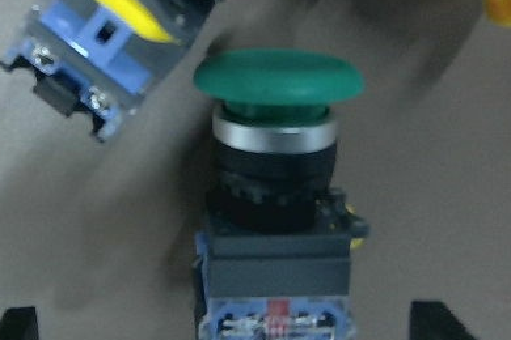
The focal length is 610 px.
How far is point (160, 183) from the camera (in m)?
0.167
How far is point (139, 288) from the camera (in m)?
0.172
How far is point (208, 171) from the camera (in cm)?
16.6
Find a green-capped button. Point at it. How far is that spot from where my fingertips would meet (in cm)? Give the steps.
Where the fingertips would meet: at (218, 317), depth ≈ 16.0 cm
Green-capped button: at (265, 85), depth ≈ 12.7 cm
Ahead = object depth - fingertip depth = 12.7 - 16.0 = -3.3 cm
Right of the fingertips ≈ 0.7 cm
Down from the fingertips ≈ -6.1 cm
Straight-line distance = sqrt(ahead^2 + right^2 + down^2) = sqrt((-3.3)^2 + 0.7^2 + (-6.1)^2) = 7.0 cm
